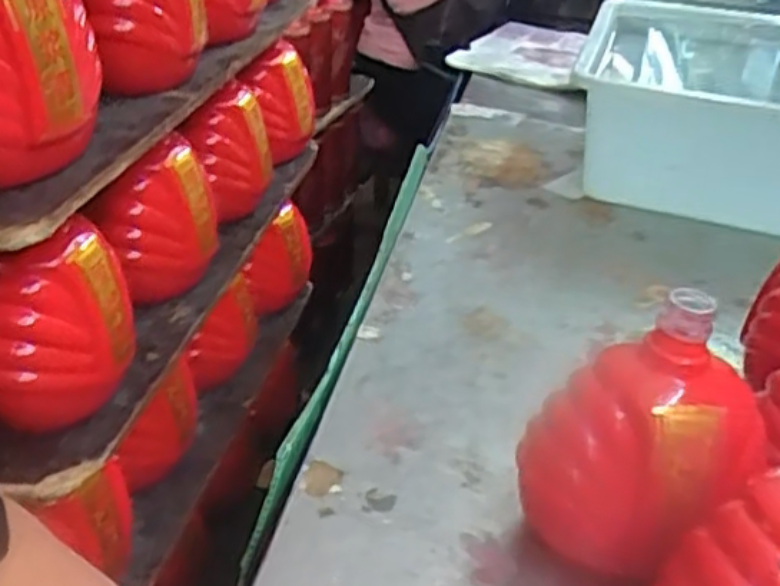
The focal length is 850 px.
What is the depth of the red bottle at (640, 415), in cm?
47.5
